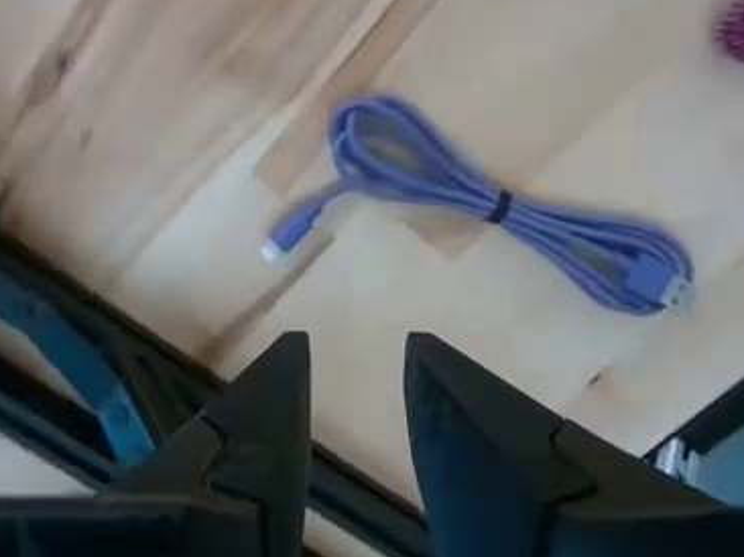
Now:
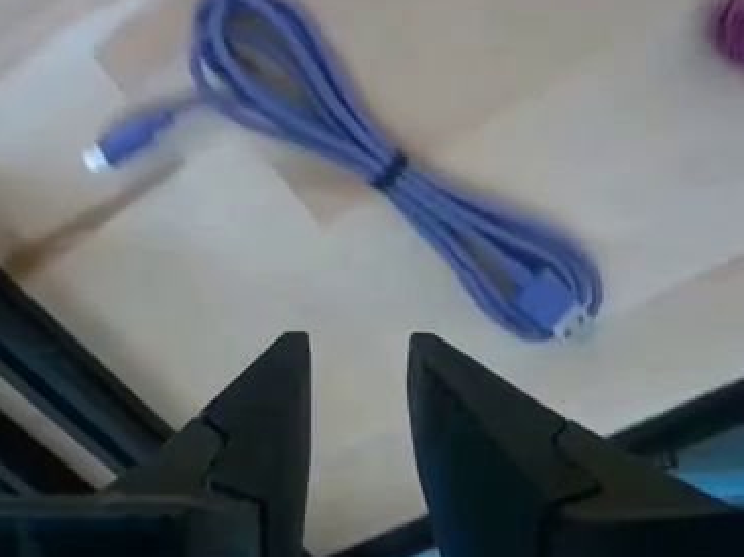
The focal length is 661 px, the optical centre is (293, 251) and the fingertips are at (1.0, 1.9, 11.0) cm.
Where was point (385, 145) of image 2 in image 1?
[492, 187]
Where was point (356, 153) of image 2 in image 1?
[471, 198]
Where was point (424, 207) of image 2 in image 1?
[533, 228]
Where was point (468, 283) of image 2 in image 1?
[580, 279]
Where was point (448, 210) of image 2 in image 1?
[552, 226]
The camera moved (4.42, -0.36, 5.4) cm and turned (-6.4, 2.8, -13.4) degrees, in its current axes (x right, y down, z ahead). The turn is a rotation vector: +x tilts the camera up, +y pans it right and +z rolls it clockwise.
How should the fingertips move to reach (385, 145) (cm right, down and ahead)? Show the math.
Match in image 1: (492, 187)
Lens distortion: small
With the camera's turn undone = (492, 187) rotated by (6.4, -2.8, 13.4) degrees = (478, 158)
Disparity in x = 478 - 385 = 93 px
Pixels from centre = 478 - 293 = 185 px
Depth = (focal length · move right - pixels from centre · move ahead) / disparity = (661 · 4.42 - 185 · 5.4) / 93 = (2921.62 - 999) / 93 = 1922.62 / 93 = 20.7 cm
Right of the camera = (x - centre x) · depth / focal length = (385 - 293) · 20.7 / 661 = 2.9 cm
Down from the camera = (y - centre y) · depth / focal length = (145 - 251) · 20.7 / 661 = -3.3 cm
Offset = (right, down, depth) - fingertips = (2.9, -3.3, 20.7) - (1.0, 1.9, 11.0) = (1.9, -5.2, 9.7) cm
Between the fingers? no
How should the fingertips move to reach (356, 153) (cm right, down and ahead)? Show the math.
Match in image 1: (471, 198)
Lens distortion: small
With the camera's turn undone = (471, 198) rotated by (6.4, -2.8, 13.4) degrees = (455, 164)
Disparity in x = 455 - 356 = 99 px
Pixels from centre = 455 - 293 = 162 px
Depth = (focal length · move right - pixels from centre · move ahead) / disparity = (661 · 4.42 - 162 · 5.4) / 99 = (2921.62 - 874.8) / 99 = 2046.82 / 99 = 20.7 cm
Right of the camera = (x - centre x) · depth / focal length = (356 - 293) · 20.7 / 661 = 2.0 cm
Down from the camera = (y - centre y) · depth / focal length = (153 - 251) · 20.7 / 661 = -3.1 cm
Offset = (right, down, depth) - fingertips = (2.0, -3.1, 20.7) - (1.0, 1.9, 11.0) = (1.0, -5.0, 9.7) cm
Between the fingers? no
